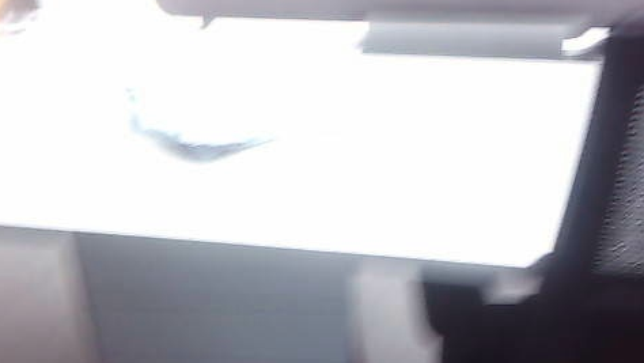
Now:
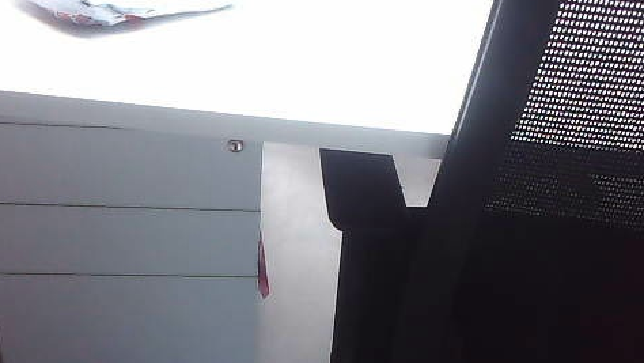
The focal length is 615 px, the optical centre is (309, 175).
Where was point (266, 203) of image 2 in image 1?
[360, 280]
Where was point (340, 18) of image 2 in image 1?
[427, 124]
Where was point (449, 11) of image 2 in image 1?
[537, 110]
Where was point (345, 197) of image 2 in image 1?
[435, 306]
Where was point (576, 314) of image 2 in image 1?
out of view
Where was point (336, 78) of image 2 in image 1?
[423, 193]
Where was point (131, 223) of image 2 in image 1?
[232, 314]
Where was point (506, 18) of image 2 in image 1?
[582, 167]
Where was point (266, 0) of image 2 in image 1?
[357, 107]
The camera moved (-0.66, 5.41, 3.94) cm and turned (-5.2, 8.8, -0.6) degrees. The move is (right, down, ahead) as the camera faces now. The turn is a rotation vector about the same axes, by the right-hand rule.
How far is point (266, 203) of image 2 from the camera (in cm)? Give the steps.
In image 1: (360, 280)
Lens distortion: small
Corrected for the turn = (360, 280) rotated by (5.2, -8.8, 0.6) degrees = (264, 223)
Shift in y = 223 - 203 = 20 px
Pixels from centre = 223 - 175 = 48 px
Depth = (focal length * move down - pixels from centre * move ahead) / shift = (615 * 5.41 - 48 * 3.94) / 20 = (3327.15 - 189.12) / 20 = 3138.03 / 20 = 156.9 cm
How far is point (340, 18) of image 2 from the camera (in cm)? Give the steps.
In image 1: (427, 124)
Lens distortion: small
Corrected for the turn = (427, 124) rotated by (5.2, -8.8, 0.6) degrees = (333, 69)
Shift in y = 69 - 18 = 51 px
Pixels from centre = 69 - 175 = -106 px
Depth = (focal length * move down - pixels from centre * move ahead) / shift = (615 * 5.41 - (-106) * 3.94) / 51 = (3327.15 - (-417.64)) / 51 = 3744.79 / 51 = 73.4 cm
